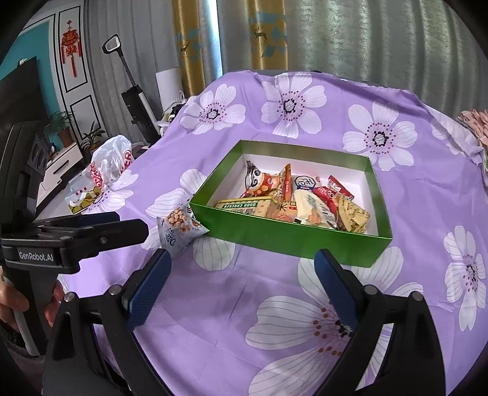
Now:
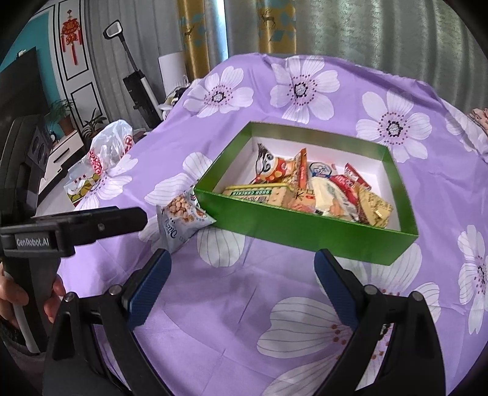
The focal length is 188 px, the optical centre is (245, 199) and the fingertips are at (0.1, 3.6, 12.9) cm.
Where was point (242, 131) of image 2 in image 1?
[233, 148]
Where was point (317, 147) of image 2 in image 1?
[302, 161]
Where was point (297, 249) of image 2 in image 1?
[281, 254]
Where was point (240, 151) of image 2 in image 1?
[232, 168]
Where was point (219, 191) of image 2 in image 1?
[212, 205]
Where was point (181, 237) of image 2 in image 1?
[179, 245]
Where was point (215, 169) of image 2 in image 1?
[209, 185]
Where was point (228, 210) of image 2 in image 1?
[220, 221]
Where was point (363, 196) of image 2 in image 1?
[341, 205]
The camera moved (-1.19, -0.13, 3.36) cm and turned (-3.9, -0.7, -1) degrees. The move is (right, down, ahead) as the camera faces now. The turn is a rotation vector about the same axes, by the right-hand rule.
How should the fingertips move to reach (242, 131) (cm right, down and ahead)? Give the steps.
In image 1: (233, 148)
Lens distortion: small
Without the rotation = (233, 148) rotated by (3.9, 0.7, 1) degrees = (236, 134)
Disparity in x = 236 - 242 = -6 px, too small to triangulate
Depth ≈ 30.6 cm
Right of the camera ≈ -0.5 cm
Down from the camera ≈ -11.6 cm
From the fingertips = (right, down, depth) - fingertips = (-0.5, -11.6, 30.6) - (0.1, 3.6, 12.9) = (-0.6, -15.2, 17.7) cm
Between the fingers? no
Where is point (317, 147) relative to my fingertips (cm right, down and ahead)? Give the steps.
In image 1: (302, 161)
Lens distortion: too large to triangulate
Depth ≈ 31.9 cm
Right of the camera ≈ 13.3 cm
Down from the camera ≈ -9.6 cm
From the fingertips = (right, down, depth) - fingertips = (13.3, -9.6, 31.9) - (0.1, 3.6, 12.9) = (13.2, -13.2, 19.0) cm
Between the fingers? no
